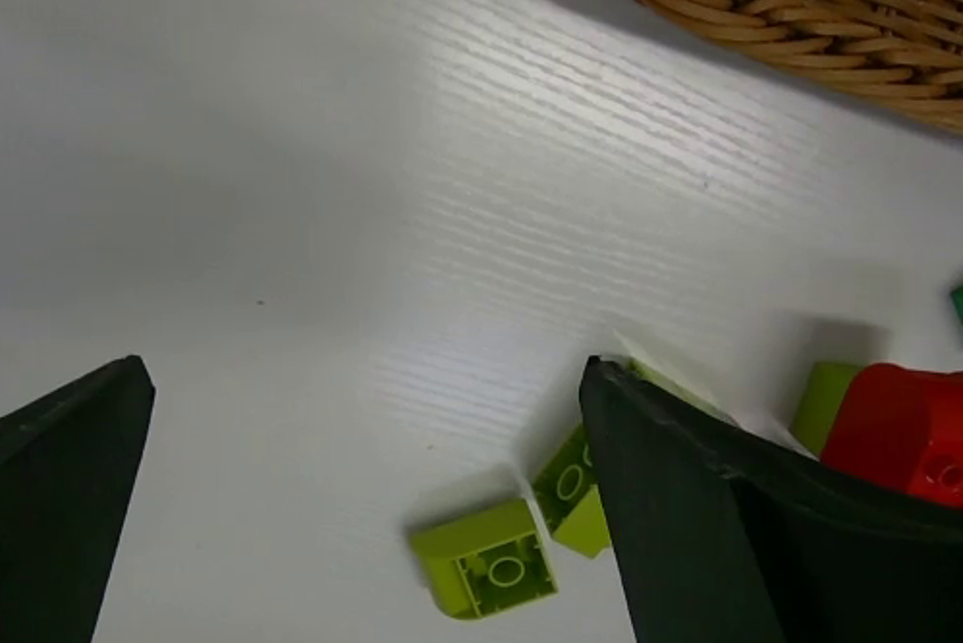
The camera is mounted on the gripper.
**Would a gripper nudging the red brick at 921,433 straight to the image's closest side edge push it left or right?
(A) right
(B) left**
(A) right

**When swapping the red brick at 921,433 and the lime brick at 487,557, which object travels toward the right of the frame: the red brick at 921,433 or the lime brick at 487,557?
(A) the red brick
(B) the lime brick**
(B) the lime brick

